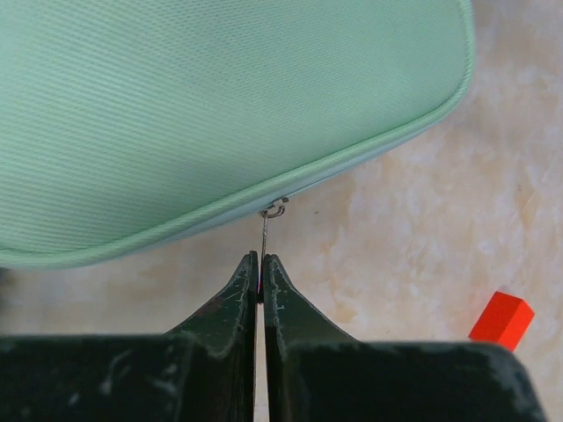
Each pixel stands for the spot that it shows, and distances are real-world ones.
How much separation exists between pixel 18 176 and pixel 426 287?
288mm

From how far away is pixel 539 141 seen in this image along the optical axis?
34.7 cm

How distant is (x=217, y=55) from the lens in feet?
0.395

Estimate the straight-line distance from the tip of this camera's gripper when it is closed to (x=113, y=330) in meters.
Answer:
0.116

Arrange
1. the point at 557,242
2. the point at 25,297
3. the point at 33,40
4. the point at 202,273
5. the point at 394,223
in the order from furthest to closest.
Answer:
the point at 557,242
the point at 394,223
the point at 202,273
the point at 25,297
the point at 33,40

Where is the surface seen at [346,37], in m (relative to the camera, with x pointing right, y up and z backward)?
(0.024, 0.064, -0.141)

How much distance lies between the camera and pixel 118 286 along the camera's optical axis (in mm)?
208

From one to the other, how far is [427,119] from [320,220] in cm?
11.3

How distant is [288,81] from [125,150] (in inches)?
2.32

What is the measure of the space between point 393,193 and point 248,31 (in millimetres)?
189

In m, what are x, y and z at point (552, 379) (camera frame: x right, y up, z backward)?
(0.285, -0.177, -0.401)

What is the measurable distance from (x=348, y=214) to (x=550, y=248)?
241 millimetres

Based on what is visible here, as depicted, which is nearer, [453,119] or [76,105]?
[76,105]

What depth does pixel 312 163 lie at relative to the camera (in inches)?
5.38

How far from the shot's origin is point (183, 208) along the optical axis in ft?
0.392

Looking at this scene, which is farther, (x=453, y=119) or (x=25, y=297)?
(x=453, y=119)

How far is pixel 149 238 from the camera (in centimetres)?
11.5

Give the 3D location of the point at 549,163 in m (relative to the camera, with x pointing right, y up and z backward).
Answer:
(0.249, 0.044, -0.357)

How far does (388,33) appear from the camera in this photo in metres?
0.150

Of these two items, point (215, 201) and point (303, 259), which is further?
point (303, 259)

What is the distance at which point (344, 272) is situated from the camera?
27.2 centimetres

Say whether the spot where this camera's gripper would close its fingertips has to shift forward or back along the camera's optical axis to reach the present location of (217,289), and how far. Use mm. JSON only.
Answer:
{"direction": "forward", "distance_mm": 85}

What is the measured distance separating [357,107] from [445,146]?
0.606 feet

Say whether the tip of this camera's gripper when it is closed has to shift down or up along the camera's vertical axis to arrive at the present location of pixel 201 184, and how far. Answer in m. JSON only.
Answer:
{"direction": "up", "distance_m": 0.030}

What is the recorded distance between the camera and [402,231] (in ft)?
0.952

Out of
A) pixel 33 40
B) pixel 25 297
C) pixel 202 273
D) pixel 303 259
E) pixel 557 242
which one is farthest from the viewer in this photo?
pixel 557 242

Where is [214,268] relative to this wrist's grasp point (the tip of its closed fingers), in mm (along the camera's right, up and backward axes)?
(-33, -14, -82)
